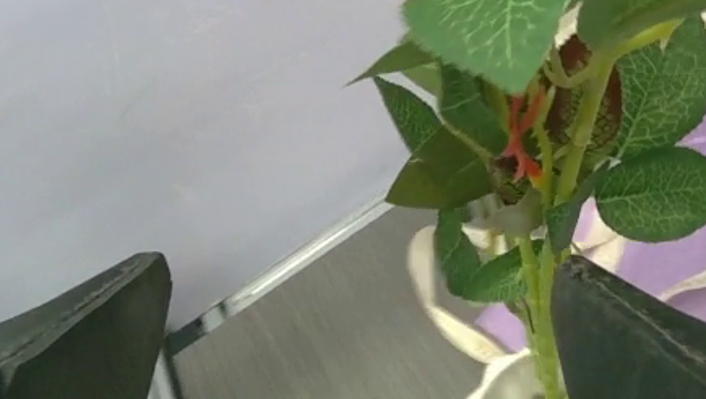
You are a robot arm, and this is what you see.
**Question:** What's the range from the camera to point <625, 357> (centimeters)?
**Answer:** 10.8

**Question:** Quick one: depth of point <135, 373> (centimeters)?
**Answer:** 13.3

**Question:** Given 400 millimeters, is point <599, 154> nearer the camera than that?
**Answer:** yes

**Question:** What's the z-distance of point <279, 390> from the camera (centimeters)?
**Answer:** 65.4

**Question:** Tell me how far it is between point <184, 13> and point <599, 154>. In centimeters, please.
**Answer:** 54.8

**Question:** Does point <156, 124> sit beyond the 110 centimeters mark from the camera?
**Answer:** no

